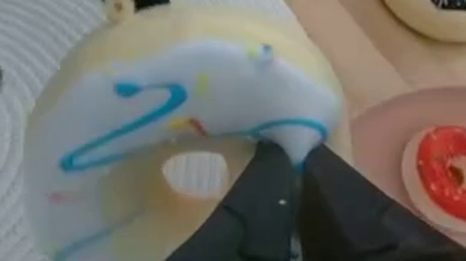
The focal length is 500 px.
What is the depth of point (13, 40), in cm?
23.3
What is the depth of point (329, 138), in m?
0.108
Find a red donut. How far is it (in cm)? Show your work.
Location: (455, 169)
Edge pixels: (457, 127), (457, 230)
Apparent size = 230 - 127 = 103 px
Real size ≈ 4.6 cm
Depth = focal length * real size / apparent size = 500 * 4.6 / 103 = 22.3 cm
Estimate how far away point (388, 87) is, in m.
0.261
